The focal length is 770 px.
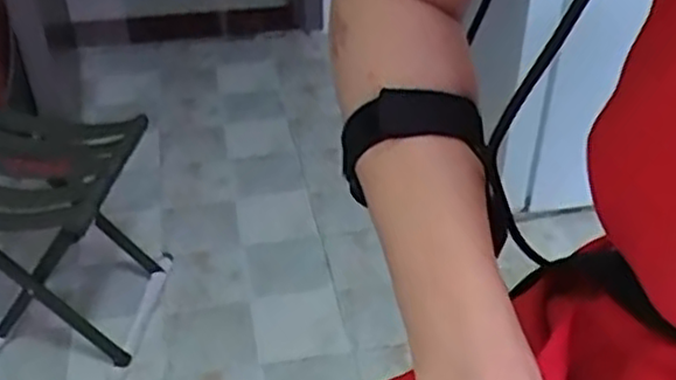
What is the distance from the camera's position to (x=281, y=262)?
1.352 metres

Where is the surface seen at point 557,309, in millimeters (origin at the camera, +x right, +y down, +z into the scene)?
(124, 67, 431)

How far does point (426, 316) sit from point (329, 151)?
1.326 meters

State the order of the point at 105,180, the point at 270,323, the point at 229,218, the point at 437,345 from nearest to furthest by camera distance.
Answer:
the point at 437,345, the point at 105,180, the point at 270,323, the point at 229,218

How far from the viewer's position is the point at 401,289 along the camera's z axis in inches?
13.36

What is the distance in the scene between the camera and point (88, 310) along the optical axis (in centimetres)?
117.7

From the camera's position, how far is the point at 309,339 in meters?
1.244

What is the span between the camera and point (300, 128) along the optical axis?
64.42 inches

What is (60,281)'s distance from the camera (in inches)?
47.25

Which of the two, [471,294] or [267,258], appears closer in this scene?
[471,294]

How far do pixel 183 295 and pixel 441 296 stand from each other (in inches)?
39.01

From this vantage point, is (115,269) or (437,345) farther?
(115,269)

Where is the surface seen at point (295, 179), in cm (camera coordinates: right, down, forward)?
(-8.1, -2.0, 148.3)

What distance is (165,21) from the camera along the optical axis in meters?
1.617

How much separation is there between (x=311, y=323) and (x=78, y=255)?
386 millimetres

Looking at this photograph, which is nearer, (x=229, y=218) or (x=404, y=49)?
(x=404, y=49)

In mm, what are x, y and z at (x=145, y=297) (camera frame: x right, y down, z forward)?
(-307, 171, 1223)

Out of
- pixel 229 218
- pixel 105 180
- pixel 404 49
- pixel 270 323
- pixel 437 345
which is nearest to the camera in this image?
pixel 437 345

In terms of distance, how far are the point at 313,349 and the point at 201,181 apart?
15.19 inches

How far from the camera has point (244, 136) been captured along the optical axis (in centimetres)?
153.0

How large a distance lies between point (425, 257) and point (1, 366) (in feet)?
3.184

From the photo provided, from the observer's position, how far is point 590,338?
1.290 feet

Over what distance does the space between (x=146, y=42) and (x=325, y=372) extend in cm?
77.2
